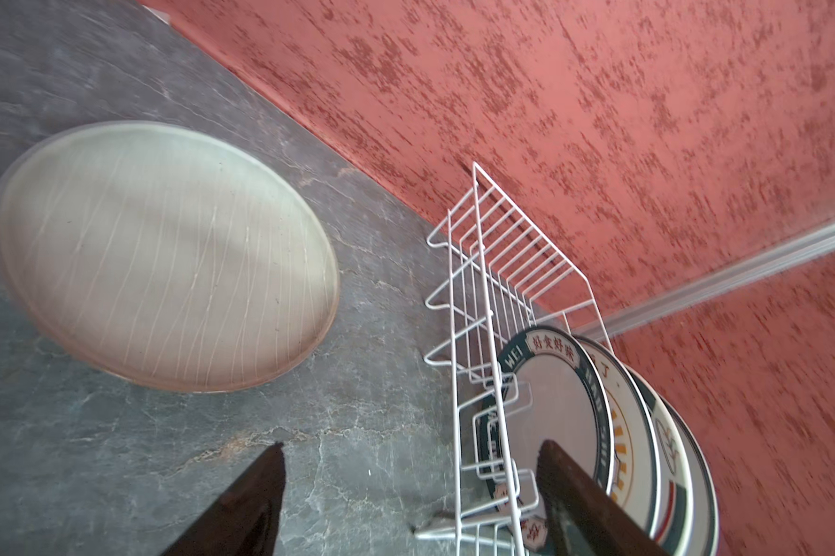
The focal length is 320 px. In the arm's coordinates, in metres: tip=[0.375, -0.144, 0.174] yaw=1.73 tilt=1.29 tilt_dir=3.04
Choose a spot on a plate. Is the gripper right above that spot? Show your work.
Plate: at (166, 261)
Going straight down, the gripper lands at: (222, 515)
Offset right in the picture ≈ -0.090 m
Offset up in the picture ≈ 0.129 m
Picture right, in the arm's axes = (cos(yaw), sin(yaw)) = (cos(1.73), sin(1.73)) = (-0.159, 0.987)
Picture up, in the arm's axes = (-sin(yaw), cos(yaw)) = (-0.987, -0.159)
Move = offset right × picture right + offset up × picture up = -0.090 × (-0.159, 0.987) + 0.129 × (-0.987, -0.159) = (-0.113, -0.109) m
Goal = tip + move = (0.375, -0.144) + (-0.113, -0.109) = (0.262, -0.253) m
Distance to move = √((-0.113)² + (-0.109)²) = 0.157 m
Lined up (within 0.02 m)? 0.157 ≥ 0.02, so no
